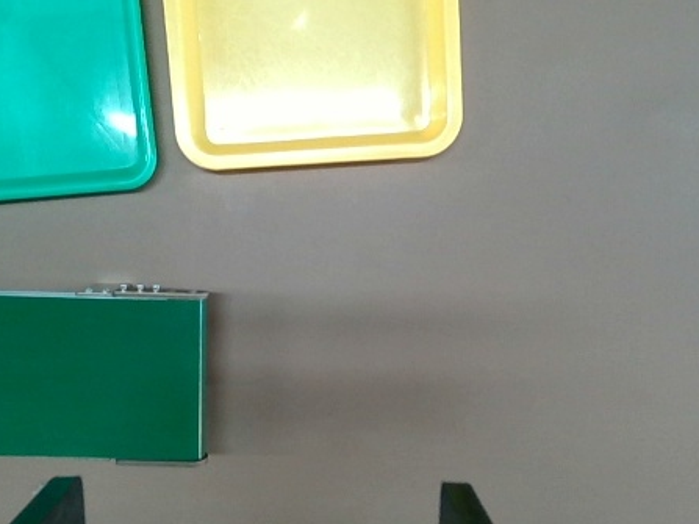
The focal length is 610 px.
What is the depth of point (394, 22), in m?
0.568
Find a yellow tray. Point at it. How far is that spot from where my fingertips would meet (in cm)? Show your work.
Where the fingertips would meet: at (267, 496), depth ≈ 16.4 cm
Yellow tray: at (311, 11), depth ≈ 56.7 cm
Ahead = object depth − fingertip depth = 56.7 − 16.4 = 40.3 cm
Right of the fingertips ≈ 1.5 cm
Down from the fingertips ≈ -30.8 cm
Total distance = √(ahead² + right² + down²) = √(40.3² + 1.5² + (-30.8)²) = 50.7 cm
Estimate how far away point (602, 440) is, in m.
0.623
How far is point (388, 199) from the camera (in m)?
0.590
